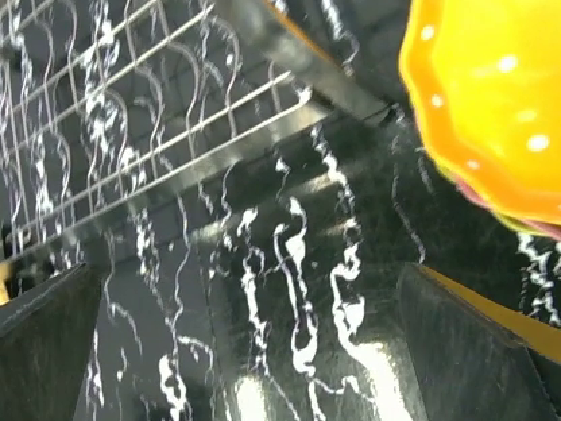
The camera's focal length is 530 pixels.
how far is the spot at pixel x=449, y=389 from the spot at pixel x=38, y=389 in real life
Answer: Roughly 8.6 centimeters.
depth from camera for the spot at pixel x=211, y=70
Answer: The camera is 43.6 centimeters from the spot at pixel x=211, y=70.
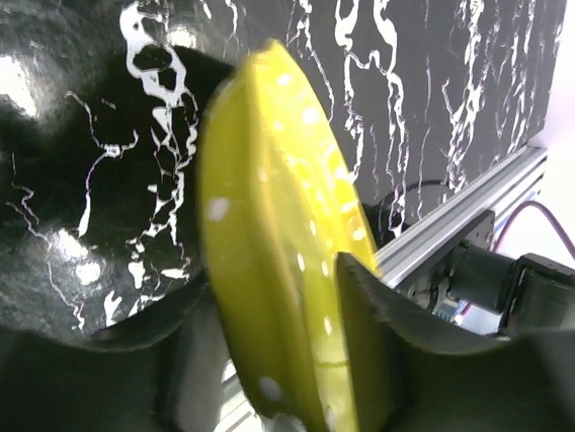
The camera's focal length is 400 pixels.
how far is the spot at pixel x=246, y=255 from the spot at pixel x=96, y=114 in real life
Answer: Roughly 10.9 centimeters.
depth from camera for the spot at pixel x=163, y=429
Answer: The camera is 7.1 centimeters from the spot at pixel x=163, y=429.
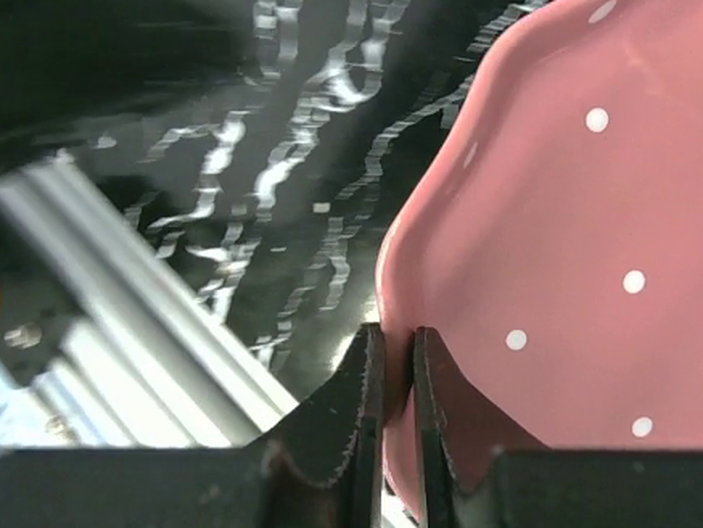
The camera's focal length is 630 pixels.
how far is the spot at pixel x=412, y=284 from the spot at pixel x=518, y=509 in real life
Answer: Roughly 11.4 centimeters.
depth from camera for the spot at pixel x=478, y=277
Answer: The camera is 15.4 centimeters from the spot at pixel x=478, y=277.
